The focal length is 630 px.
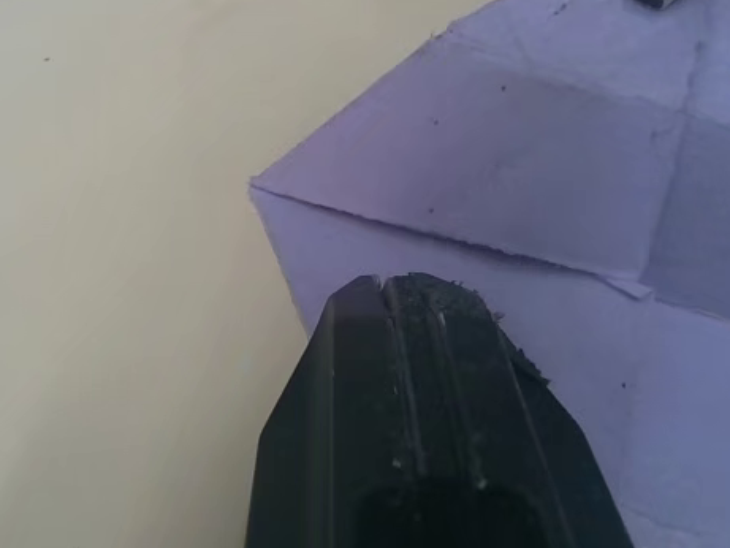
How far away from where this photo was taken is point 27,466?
4.04 inches

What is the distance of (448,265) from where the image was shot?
0.101 m

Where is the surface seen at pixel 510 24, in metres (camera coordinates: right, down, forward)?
(0.026, -0.044, 0.109)

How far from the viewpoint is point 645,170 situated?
103 millimetres

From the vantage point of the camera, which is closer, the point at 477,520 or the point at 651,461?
the point at 477,520

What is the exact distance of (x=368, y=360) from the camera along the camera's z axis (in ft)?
0.216

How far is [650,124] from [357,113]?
0.162 feet

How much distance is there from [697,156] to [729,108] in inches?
0.40

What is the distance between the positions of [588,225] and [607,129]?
1.7 cm

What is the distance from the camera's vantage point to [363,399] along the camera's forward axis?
2.41 inches

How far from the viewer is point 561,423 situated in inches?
2.60

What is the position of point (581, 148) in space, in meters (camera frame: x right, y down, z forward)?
(0.036, -0.021, 0.104)

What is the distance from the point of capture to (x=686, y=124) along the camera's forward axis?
4.07 inches

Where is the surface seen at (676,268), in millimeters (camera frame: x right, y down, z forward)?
(48, -1, 98)

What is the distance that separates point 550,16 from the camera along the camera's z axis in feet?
0.353

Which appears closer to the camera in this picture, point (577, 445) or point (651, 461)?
point (577, 445)

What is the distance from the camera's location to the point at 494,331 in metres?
0.073

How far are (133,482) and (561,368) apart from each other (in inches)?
2.71

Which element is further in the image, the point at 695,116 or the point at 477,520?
the point at 695,116

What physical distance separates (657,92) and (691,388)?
0.160 ft

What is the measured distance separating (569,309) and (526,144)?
0.029m
